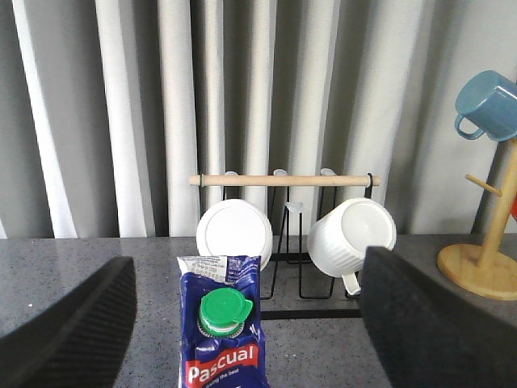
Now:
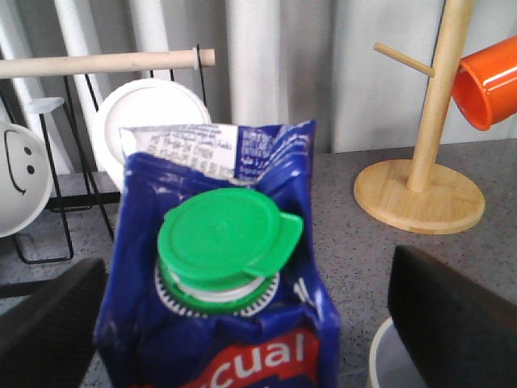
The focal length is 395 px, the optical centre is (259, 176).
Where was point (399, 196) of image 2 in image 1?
[473, 271]
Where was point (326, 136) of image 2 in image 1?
[405, 221]
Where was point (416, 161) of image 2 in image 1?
[485, 249]
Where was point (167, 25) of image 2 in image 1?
[318, 145]
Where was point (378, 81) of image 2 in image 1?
[449, 187]
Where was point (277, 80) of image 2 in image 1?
[382, 183]
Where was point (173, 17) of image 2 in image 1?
[322, 140]
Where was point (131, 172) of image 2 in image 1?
moved
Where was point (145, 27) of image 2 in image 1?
[303, 146]
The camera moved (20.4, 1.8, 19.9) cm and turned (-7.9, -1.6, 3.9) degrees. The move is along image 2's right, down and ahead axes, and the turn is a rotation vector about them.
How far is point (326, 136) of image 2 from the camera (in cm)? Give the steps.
Match in image 1: (405, 221)
Lens distortion: small
Corrected for the turn = (405, 221) rotated by (7.9, 1.6, -3.9) degrees = (418, 156)
Shift in x = 418 - 326 = 92 px
Pixels from centre = 418 - 259 = 159 px
Depth = (focal length * move right - pixels from centre * move ahead) / shift = (395 * 20.4 - 159 * 19.9) / 92 = (8058 - 3164.1) / 92 = 4893.9 / 92 = 53.2 cm
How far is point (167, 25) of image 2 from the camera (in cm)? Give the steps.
Match in image 1: (318, 145)
Lens distortion: small
Corrected for the turn = (318, 145) rotated by (7.9, 1.6, -3.9) degrees = (327, 85)
Shift in x = 327 - 167 = 160 px
Pixels from centre = 327 - 259 = 68 px
Depth = (focal length * move right - pixels from centre * move ahead) / shift = (395 * 20.4 - 68 * 19.9) / 160 = (8058 - 1353.2) / 160 = 6704.8 / 160 = 41.9 cm
